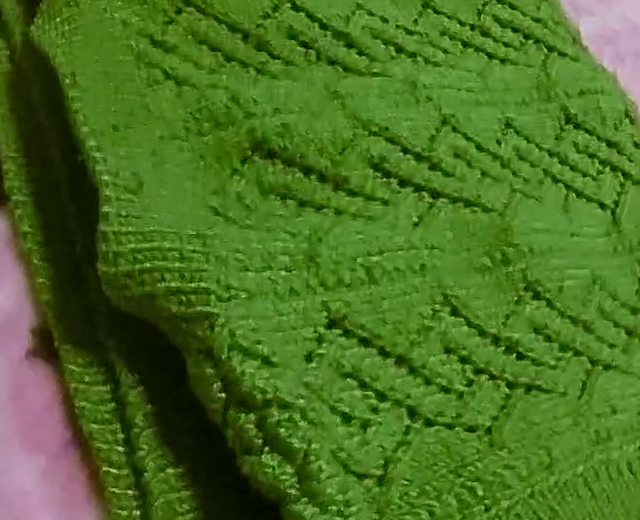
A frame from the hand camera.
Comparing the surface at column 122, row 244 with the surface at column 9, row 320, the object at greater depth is the surface at column 9, row 320.
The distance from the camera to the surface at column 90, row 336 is 0.181 meters.
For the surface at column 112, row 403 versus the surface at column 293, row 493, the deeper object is the surface at column 112, row 403.
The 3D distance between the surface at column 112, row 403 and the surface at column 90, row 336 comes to 0.019 meters.
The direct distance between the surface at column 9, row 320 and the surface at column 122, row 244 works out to 0.057 meters.
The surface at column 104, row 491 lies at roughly 0.167 meters from the camera.
